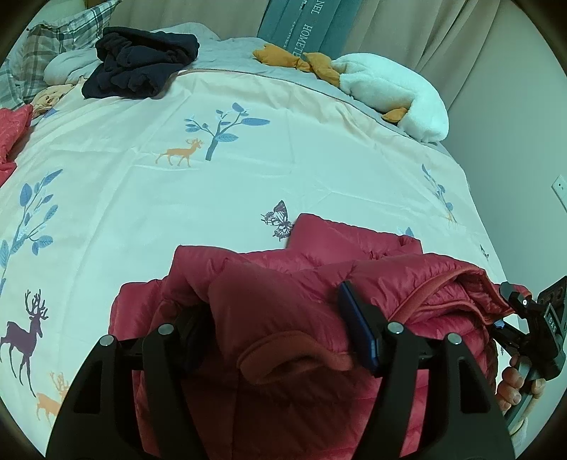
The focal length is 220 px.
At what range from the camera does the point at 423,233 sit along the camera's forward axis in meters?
0.36

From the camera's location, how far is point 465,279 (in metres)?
0.13

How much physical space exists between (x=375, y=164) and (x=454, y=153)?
1.13m

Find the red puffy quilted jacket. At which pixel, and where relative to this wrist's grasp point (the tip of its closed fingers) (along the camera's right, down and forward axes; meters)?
(284, 300), offset (0.002, -0.006, -0.046)

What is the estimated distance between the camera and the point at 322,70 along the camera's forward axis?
0.60m

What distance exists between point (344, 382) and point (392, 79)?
2.576ft

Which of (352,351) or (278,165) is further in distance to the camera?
(278,165)

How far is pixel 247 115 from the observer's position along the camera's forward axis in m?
0.42

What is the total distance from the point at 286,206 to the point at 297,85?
1.186ft

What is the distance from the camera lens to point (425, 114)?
1.724 feet

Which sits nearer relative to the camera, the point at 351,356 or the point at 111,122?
the point at 351,356

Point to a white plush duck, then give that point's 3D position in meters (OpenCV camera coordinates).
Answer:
[397,96], at (0.378, -0.436, 0.536)

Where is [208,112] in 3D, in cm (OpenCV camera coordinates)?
(-15.0, -24.4, 38.8)

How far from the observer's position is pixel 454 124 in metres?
0.99

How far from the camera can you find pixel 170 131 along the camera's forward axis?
31.6cm

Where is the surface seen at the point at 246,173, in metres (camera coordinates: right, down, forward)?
(-0.049, -0.082, 0.303)

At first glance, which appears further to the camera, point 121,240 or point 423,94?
point 423,94

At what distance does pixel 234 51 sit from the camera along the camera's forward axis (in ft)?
2.03

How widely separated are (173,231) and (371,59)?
30.84 inches
